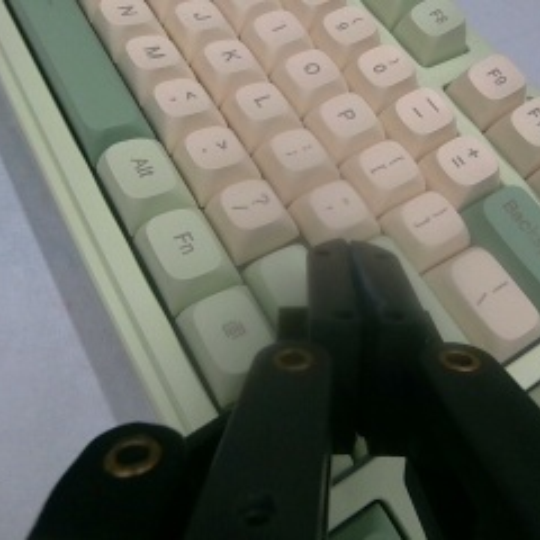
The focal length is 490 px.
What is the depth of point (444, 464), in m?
0.066
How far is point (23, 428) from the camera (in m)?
0.112
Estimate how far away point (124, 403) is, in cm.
11.8
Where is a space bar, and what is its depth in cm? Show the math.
Pixel: (100, 111)
Edges: (49, 86), (107, 56)
Size in the image = sqrt((107 - 49)**2 + (86 - 56)**2) = 65 px
Real size ~ 1.8 cm
Depth = focal length * real size / size in the image = 490 * 1.8 / 65 = 13.6 cm
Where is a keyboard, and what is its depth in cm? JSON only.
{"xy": [253, 129], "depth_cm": 12.9}
